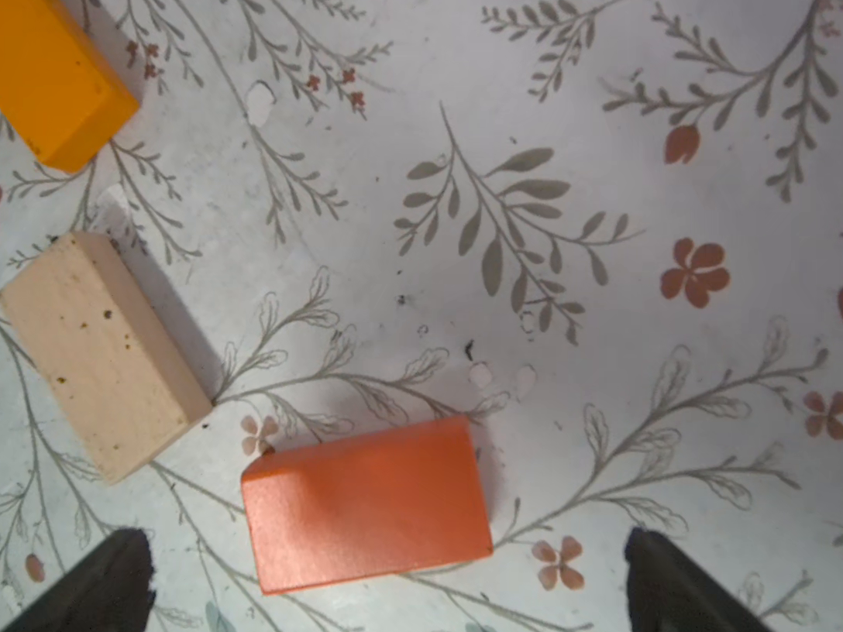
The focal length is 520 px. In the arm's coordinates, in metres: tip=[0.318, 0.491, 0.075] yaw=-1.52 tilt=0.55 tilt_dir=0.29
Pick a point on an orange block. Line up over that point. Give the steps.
Orange block: at (366, 505)
Where the gripper would land: (403, 495)
Error right in the image ≈ -0.009 m
Error up in the image ≈ -0.003 m
Image right, in the arm's axes = (cos(yaw), sin(yaw)) = (cos(-1.52), sin(-1.52)) = (0.051, -0.999)
Image up, in the arm's axes = (-sin(yaw), cos(yaw)) = (0.999, 0.051)
Move = error right · image right + error up · image up = -0.009 · (0.051, -0.999) + (-0.003) · (0.999, 0.051) = (-0.003, 0.009) m
Target = tip + move = (0.318, 0.491) + (-0.003, 0.009) = (0.315, 0.500) m
Length of the move = √((-0.003)² + 0.009²) = 0.009 m
Lined up before the move (within 0.02 m)? 0.009 < 0.02, so yes
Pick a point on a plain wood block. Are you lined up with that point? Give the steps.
Plain wood block: at (81, 314)
Where the gripper would land: (403, 495)
Error right in the image ≈ -0.086 m
Error up in the image ≈ 0.041 m
Image right, in the arm's axes = (cos(yaw), sin(yaw)) = (cos(-1.52), sin(-1.52)) = (0.051, -0.999)
Image up, in the arm's axes = (-sin(yaw), cos(yaw)) = (0.999, 0.051)
Move = error right · image right + error up · image up = -0.086 · (0.051, -0.999) + 0.041 · (0.999, 0.051) = (0.037, 0.088) m
Target = tip + move = (0.318, 0.491) + (0.037, 0.088) = (0.355, 0.579) m
Length of the move = √(0.037² + 0.088²) = 0.095 m
Lined up (within 0.02 m)? 0.095 ≥ 0.02, so no
